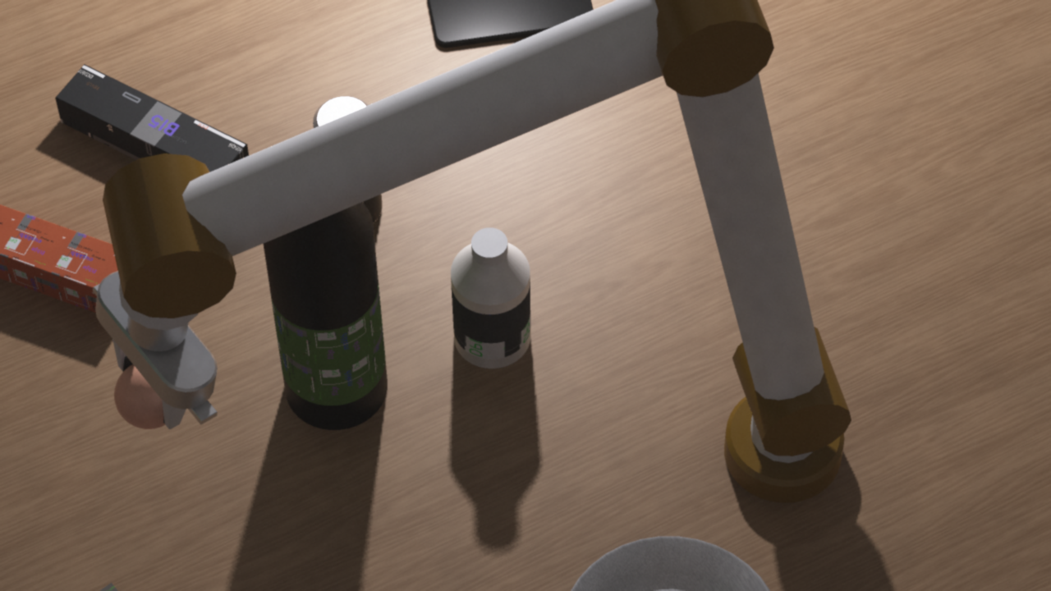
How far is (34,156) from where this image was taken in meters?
2.502

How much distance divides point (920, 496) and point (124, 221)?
795 millimetres

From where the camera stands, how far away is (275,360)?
2378mm

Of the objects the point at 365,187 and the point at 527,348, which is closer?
the point at 365,187

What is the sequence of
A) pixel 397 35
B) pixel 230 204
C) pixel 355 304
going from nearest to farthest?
1. pixel 230 204
2. pixel 355 304
3. pixel 397 35

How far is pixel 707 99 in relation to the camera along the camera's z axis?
1837mm

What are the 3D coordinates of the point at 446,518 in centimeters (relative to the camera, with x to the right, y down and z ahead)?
(-6.6, 18.5, 229.1)

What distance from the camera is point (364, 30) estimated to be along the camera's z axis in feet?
8.468

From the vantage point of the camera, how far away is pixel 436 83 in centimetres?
180.3

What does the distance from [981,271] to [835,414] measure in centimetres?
29.3

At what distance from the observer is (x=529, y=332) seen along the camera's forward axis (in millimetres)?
2370

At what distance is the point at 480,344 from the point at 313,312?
0.668 ft

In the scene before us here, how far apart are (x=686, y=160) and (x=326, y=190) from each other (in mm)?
746

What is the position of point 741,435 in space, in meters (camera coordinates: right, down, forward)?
(0.179, 0.116, 2.293)

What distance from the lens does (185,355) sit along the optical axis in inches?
75.72

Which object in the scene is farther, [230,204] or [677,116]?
[677,116]

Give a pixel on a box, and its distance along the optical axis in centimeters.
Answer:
[140, 122], 247.5 centimeters

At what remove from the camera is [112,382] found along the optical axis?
2367 mm
